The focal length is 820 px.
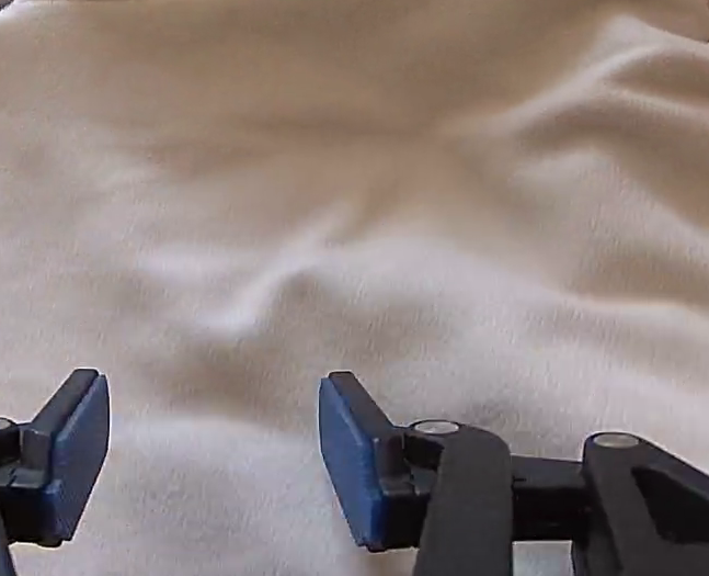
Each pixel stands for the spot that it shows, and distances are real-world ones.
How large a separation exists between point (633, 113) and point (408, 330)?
0.078 m

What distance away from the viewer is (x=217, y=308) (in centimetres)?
19.3

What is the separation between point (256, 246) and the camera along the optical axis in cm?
20.3

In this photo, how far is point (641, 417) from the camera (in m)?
0.154

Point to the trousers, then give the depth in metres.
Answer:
(244,61), 0.234 metres

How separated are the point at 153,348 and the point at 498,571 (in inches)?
5.26

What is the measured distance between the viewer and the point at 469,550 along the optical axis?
7.6 centimetres

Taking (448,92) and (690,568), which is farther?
(448,92)

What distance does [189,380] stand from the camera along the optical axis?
0.606 feet

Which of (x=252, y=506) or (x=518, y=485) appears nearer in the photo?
(x=518, y=485)

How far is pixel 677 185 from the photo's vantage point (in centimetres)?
18.7

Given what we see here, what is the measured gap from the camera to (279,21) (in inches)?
9.34

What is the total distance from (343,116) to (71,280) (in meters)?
0.086

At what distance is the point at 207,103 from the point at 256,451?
0.107 m

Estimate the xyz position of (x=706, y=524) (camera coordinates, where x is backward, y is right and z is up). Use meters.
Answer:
(-0.083, 0.040, -0.027)

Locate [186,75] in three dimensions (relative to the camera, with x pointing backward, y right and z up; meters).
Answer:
(-0.235, -0.049, 0.063)

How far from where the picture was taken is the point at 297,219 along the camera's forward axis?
20.7 centimetres
